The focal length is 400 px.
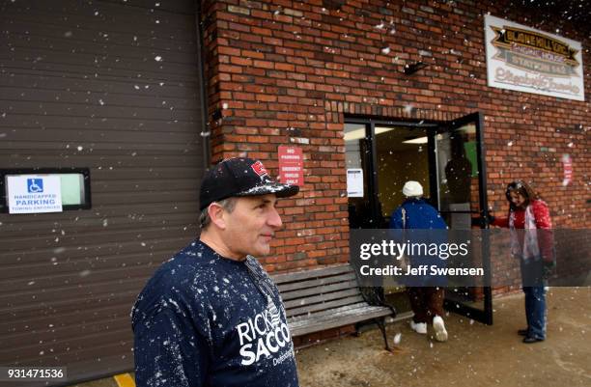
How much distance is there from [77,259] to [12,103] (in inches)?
60.1

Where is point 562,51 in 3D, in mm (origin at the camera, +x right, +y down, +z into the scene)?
(4705, -2501, 7043)

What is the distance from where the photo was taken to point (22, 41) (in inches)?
144

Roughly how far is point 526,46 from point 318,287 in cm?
531

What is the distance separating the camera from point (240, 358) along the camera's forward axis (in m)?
1.35

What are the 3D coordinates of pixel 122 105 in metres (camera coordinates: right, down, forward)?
(-1.75, -0.89, 4.04)

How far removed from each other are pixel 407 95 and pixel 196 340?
4.80 metres

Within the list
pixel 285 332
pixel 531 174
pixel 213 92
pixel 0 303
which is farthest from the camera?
pixel 531 174

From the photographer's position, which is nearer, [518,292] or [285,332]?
[285,332]

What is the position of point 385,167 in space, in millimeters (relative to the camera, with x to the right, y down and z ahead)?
(3395, -980, 15031)

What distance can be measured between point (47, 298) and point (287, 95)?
10.3 ft

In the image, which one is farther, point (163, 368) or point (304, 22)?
point (304, 22)

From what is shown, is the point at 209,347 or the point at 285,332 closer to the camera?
the point at 209,347

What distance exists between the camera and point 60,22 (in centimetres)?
383

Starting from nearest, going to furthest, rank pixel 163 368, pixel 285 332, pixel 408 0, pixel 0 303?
pixel 163 368, pixel 285 332, pixel 0 303, pixel 408 0

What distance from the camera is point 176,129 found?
170 inches

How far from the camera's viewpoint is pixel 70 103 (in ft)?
12.5

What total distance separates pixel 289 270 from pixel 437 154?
9.79 feet

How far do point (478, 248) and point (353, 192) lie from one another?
2.07 metres

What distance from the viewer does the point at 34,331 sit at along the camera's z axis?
362 cm

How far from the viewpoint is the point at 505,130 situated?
20.4 feet

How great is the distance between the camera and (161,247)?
13.7ft

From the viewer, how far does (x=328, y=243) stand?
4738 mm
